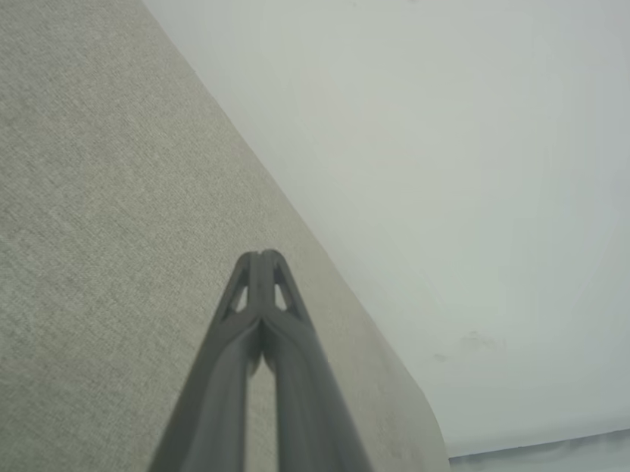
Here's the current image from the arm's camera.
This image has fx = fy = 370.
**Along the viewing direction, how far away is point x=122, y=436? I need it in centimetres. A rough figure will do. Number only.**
16

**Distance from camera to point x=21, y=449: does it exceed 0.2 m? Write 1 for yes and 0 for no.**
0

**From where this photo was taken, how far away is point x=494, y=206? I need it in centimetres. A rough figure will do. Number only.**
71

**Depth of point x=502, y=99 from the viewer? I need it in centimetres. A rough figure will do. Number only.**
61

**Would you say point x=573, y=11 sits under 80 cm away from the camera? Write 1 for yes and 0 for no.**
1

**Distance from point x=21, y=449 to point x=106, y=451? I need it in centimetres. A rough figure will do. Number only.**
4

